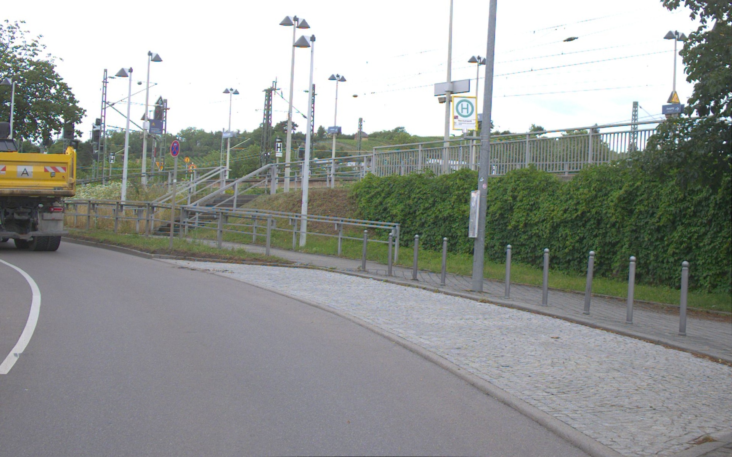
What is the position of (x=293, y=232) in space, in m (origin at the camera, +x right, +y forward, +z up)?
(-2.08, 38.89, -0.26)

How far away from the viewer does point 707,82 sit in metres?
26.0

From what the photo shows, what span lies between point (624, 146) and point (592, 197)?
4.92 ft

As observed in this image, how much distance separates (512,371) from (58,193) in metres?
22.3

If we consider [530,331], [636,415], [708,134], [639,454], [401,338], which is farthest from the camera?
[708,134]

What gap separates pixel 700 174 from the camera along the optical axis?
84.4ft

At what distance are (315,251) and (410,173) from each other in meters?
4.65

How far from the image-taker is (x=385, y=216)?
38.5 m

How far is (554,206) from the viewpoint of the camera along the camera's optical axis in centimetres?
3272

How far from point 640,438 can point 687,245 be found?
70.3 feet

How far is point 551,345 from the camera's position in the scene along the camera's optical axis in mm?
14433

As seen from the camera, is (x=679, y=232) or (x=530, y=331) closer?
(x=530, y=331)

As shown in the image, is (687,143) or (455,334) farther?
(687,143)

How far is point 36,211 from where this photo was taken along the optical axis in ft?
108

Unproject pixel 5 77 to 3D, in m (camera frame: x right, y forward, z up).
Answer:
(-16.48, 60.09, 6.71)

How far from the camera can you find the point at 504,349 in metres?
14.0

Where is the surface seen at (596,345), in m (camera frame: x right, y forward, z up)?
(2.58, 14.50, -1.34)

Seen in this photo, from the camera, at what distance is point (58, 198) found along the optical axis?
3315 cm

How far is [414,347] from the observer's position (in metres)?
14.1

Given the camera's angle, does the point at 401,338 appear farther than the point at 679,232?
No

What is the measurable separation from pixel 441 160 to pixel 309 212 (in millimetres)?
4763

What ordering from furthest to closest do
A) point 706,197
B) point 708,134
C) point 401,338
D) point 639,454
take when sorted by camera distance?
1. point 706,197
2. point 708,134
3. point 401,338
4. point 639,454

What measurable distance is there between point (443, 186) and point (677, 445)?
28.4m
